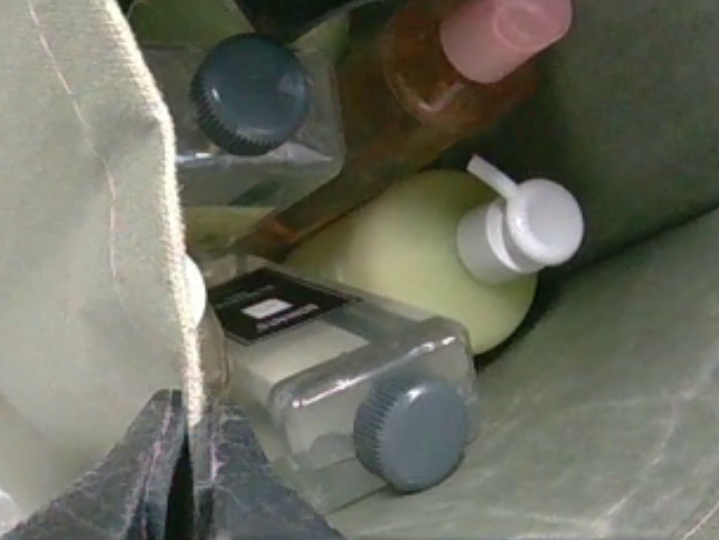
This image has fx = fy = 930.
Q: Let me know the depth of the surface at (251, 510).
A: 9.2 centimeters
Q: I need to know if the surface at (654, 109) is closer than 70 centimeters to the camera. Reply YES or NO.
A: YES
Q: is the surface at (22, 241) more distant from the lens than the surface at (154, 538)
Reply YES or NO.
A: YES
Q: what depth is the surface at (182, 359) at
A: 13.7 centimeters
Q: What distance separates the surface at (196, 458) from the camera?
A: 11.2 centimeters
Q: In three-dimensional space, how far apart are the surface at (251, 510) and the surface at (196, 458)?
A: 2.2 centimeters
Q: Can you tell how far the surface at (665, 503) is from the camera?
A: 20.0 centimeters
